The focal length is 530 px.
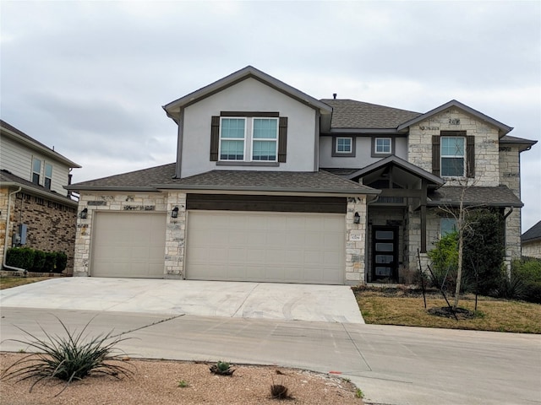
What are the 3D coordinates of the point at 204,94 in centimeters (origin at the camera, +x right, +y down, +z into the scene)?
(-239, -392, 1927)

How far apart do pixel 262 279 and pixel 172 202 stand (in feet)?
12.9

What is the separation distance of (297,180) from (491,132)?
8.56 meters

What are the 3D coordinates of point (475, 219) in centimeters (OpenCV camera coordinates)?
(646, 55, 1683)

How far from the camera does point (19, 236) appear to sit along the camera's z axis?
1956 cm

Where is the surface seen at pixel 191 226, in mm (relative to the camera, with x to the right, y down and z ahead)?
(-2600, 792, 17562)

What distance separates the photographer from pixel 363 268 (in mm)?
16703

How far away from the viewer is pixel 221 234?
17.5 m

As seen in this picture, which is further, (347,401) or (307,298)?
(307,298)

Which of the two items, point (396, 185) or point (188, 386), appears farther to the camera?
point (396, 185)

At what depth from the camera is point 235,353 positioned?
25.4 ft

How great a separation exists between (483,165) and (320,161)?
20.8 ft

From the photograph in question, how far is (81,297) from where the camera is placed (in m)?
14.0

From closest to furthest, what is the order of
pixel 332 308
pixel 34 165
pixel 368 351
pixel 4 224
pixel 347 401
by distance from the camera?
1. pixel 347 401
2. pixel 368 351
3. pixel 332 308
4. pixel 4 224
5. pixel 34 165

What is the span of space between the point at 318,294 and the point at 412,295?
2.57 m

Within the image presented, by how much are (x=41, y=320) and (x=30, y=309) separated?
1972 millimetres

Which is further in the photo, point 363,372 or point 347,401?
point 363,372

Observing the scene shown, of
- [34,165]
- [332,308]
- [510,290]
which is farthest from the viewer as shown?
[34,165]

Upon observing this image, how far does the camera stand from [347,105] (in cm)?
2502

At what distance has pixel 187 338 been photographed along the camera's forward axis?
8.96 m

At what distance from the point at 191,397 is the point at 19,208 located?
17.0 meters

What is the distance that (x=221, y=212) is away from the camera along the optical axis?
17516mm

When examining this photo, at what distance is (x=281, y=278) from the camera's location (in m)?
17.1
